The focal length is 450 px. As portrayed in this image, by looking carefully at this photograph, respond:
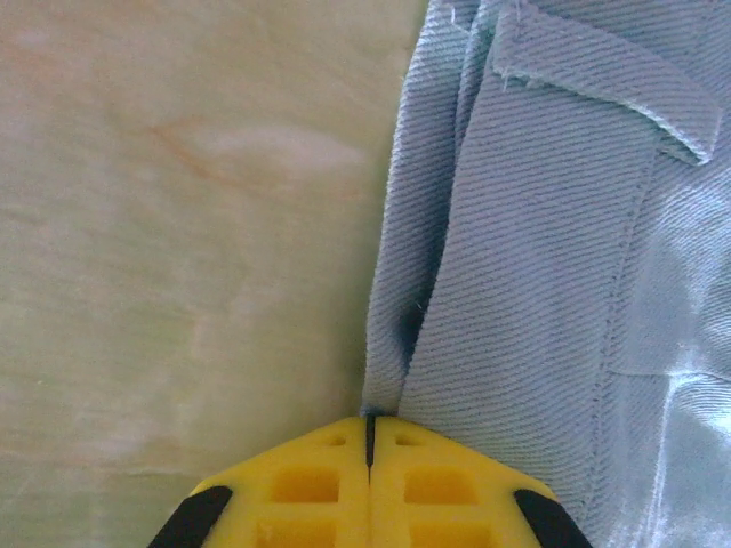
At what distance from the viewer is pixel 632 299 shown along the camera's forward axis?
9.4 centimetres

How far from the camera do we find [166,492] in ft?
0.255

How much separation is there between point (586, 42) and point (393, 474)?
0.270 ft

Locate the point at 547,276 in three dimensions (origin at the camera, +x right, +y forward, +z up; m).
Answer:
(0.035, 0.086, -0.001)

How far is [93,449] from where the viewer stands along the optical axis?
0.233 feet

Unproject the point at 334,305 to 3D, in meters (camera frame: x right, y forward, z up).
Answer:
(-0.006, 0.086, -0.006)

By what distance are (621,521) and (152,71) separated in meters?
0.130

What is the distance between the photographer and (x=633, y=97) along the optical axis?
0.276 feet

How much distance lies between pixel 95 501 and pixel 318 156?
0.068 m

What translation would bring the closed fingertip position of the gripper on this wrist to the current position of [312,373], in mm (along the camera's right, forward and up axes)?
(-11, -8, 10)

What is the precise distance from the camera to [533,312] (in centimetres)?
8.5

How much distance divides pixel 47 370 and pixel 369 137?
0.212 ft

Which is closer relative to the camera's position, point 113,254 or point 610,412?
point 113,254

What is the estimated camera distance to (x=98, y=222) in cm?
6.6

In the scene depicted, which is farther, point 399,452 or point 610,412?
point 610,412

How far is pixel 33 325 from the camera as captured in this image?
0.064 meters

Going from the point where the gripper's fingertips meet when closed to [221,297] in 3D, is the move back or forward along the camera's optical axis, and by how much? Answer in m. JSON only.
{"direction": "back", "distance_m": 0.019}

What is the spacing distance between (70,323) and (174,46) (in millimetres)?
44

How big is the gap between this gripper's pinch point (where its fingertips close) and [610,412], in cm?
5.1

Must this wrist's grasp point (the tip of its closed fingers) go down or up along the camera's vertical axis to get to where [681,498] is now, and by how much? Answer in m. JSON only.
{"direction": "down", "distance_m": 0.037}

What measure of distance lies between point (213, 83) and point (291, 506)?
0.205 ft

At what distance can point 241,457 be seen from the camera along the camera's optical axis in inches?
3.28

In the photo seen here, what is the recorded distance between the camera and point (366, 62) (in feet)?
0.263

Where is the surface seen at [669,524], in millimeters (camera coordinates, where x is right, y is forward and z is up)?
(89, 131, -74)
